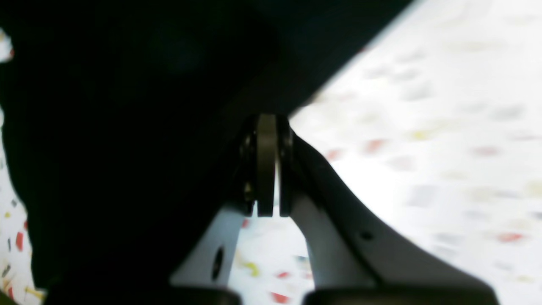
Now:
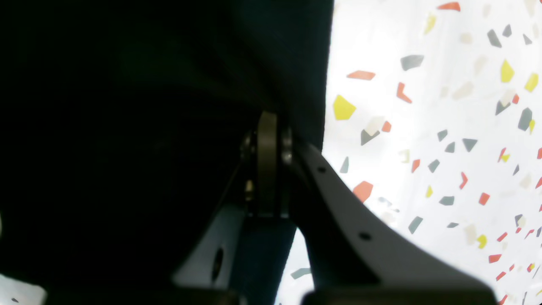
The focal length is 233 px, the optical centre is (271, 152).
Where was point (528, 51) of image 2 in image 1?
out of view
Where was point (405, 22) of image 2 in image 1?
out of view
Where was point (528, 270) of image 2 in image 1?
out of view
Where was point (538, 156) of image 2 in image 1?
out of view
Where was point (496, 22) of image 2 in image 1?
out of view
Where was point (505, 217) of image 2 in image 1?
out of view
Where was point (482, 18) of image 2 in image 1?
out of view
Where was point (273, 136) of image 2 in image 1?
on the gripper
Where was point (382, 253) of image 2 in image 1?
on the gripper
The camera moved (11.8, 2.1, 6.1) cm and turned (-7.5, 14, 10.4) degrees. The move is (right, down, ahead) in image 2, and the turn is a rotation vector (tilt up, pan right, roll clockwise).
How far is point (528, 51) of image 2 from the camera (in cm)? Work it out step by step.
In image 1: out of view, so can't triangulate
Depth by eye ≈ 12.0 cm
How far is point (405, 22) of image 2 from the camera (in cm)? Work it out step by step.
In image 1: out of view, so can't triangulate
Depth by eye ≈ 10.4 cm
